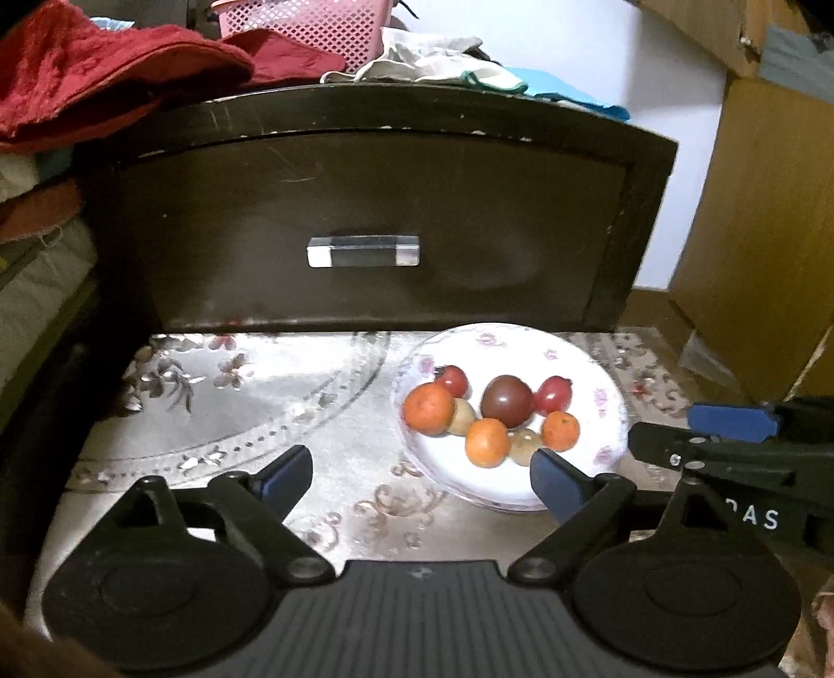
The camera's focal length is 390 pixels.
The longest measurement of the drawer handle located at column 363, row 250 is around 9.2 cm.
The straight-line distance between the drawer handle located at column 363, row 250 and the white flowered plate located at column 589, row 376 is 21.4 cm.
